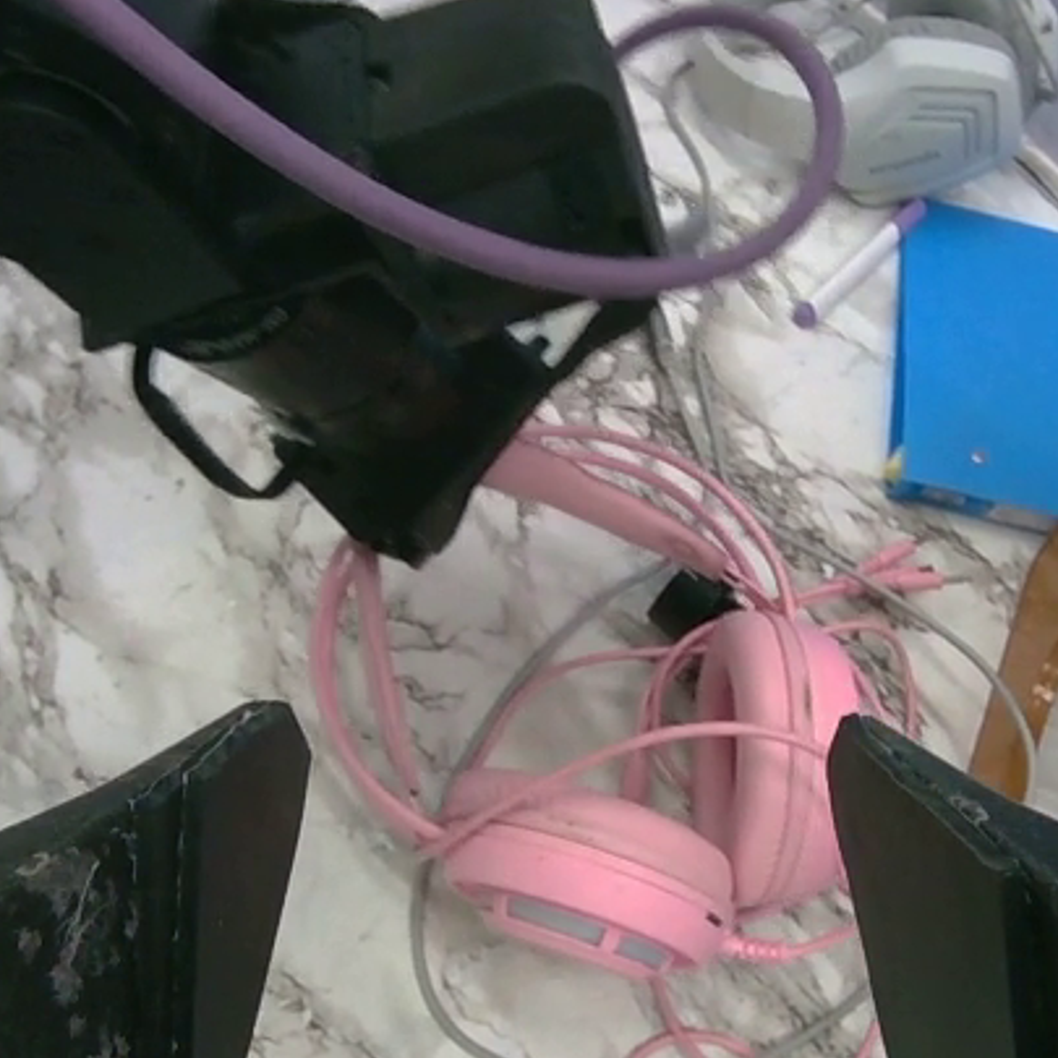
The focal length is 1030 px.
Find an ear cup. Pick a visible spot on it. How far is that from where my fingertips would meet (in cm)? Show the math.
Where the fingertips would meet: at (555, 745), depth ≈ 14.9 cm
Ear cup: at (583, 876), depth ≈ 30.8 cm
Ahead = object depth − fingertip depth = 30.8 − 14.9 = 15.9 cm
Right of the fingertips ≈ 0.2 cm
Down from the fingertips ≈ 6.0 cm
Total distance = √(ahead² + right² + down²) = √(15.9² + 0.2² + 6.0²) = 17.0 cm
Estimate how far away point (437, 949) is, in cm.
39.3
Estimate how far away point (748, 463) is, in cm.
51.5
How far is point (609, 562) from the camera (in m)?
0.478
